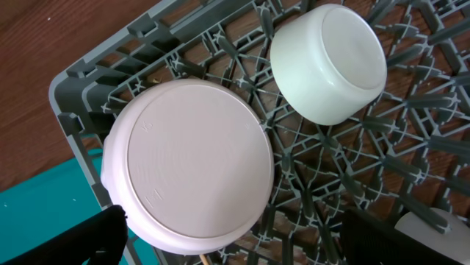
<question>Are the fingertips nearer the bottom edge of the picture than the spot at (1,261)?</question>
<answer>No.</answer>
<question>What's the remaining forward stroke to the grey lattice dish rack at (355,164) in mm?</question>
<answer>186 millimetres ahead.</answer>
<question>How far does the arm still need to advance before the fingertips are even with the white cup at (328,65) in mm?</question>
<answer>I'd say 129 millimetres.</answer>
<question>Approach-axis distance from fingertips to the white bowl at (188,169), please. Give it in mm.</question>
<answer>Around 117 millimetres to go.</answer>
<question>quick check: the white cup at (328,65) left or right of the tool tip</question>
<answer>Should be right.</answer>
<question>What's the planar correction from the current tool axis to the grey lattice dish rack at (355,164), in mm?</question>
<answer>It's 154 millimetres right and 92 millimetres down.</answer>
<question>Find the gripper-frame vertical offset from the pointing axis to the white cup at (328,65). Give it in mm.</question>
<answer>40 millimetres up in the wrist view.</answer>
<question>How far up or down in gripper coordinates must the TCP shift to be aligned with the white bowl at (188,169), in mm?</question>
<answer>Shift 55 millimetres down.</answer>
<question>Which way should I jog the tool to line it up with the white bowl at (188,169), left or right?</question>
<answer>Hmm, left.</answer>
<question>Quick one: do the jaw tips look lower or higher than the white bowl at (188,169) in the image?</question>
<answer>In the image, the jaw tips appear lower than the white bowl at (188,169).</answer>
